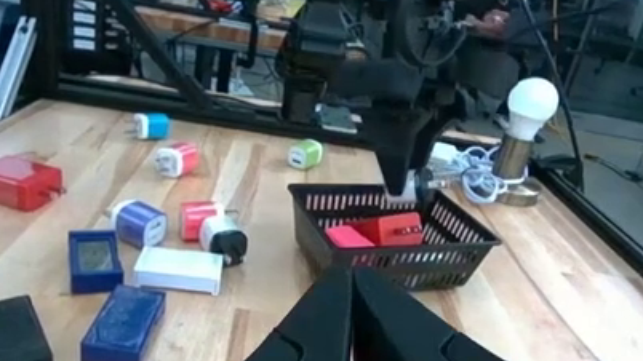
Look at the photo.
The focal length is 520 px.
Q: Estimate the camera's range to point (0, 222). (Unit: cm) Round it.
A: Roughly 42 cm.
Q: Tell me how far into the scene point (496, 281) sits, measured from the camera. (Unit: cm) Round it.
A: It's about 48 cm away.
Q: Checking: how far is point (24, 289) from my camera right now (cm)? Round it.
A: 35 cm.
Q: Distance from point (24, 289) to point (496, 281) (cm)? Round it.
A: It's about 39 cm.
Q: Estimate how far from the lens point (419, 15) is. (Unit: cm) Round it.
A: The depth is 42 cm.
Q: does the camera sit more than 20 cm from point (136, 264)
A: yes
